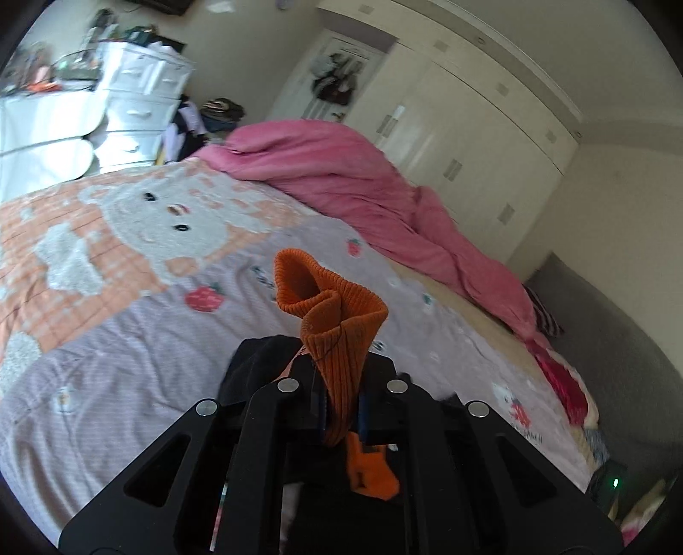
Input: How far does the spot at (509, 207) lie from the point of view of this shot? Answer in m. Reply in plain English.
Output: The spot at (509, 207) is at a depth of 2.45 meters.
Input: I'd like to know which is nearer the camera: the spot at (512, 221) or the spot at (390, 96). Reply in plain English.
Output: Out of the spot at (512, 221) and the spot at (390, 96), closest to the camera is the spot at (390, 96).
Input: Which is closer to the camera if you compare the spot at (479, 437) and the spot at (464, 280)? Reply in plain English.
Output: In this photo, of the spot at (479, 437) and the spot at (464, 280), the one closer to the camera is the spot at (479, 437).
Input: The spot at (305, 70) is how far from the camera? Answer in m. Reply in plain English.
Output: From the viewpoint of this photo, the spot at (305, 70) is 2.57 meters away.
Input: Find the real distance, not the image one, between the spot at (305, 70) and the spot at (390, 96). Answer in m. Reply in plain English.
Output: The spot at (305, 70) and the spot at (390, 96) sit about 1.28 meters from each other.
Input: How far away does the spot at (210, 196) sit from the point where this was shot? Answer in m. Reply in plain English.
Output: From the viewpoint of this photo, the spot at (210, 196) is 0.59 meters away.
Input: How far is the spot at (509, 207) from the spot at (512, 221)? Answer in m. Reply in plain English.
Output: The straight-line distance between the spot at (509, 207) and the spot at (512, 221) is 0.17 meters.
